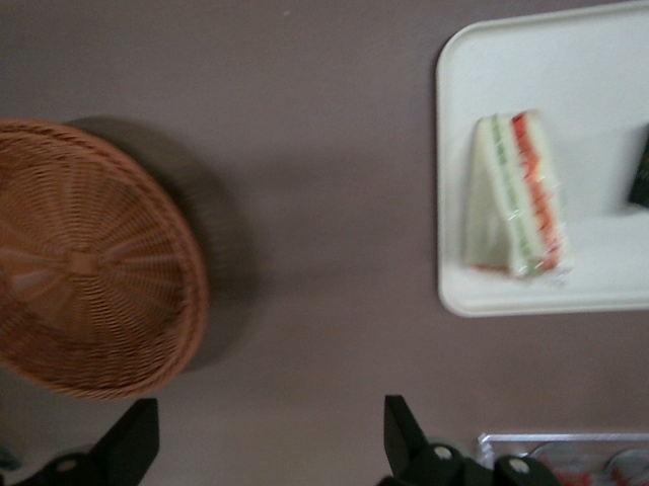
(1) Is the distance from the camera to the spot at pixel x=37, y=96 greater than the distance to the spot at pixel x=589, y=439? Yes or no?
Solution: No.
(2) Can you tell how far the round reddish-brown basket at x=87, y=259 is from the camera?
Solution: About 16.8 inches.
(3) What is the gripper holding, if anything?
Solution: The gripper doesn't appear to be holding anything.
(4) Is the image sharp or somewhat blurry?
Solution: The image is somewhat soft and blurry.
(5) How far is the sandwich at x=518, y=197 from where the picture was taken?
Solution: About 11.9 inches.
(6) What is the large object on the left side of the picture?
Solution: A round woven basket
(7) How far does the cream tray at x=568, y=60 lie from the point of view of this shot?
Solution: About 12.8 inches.
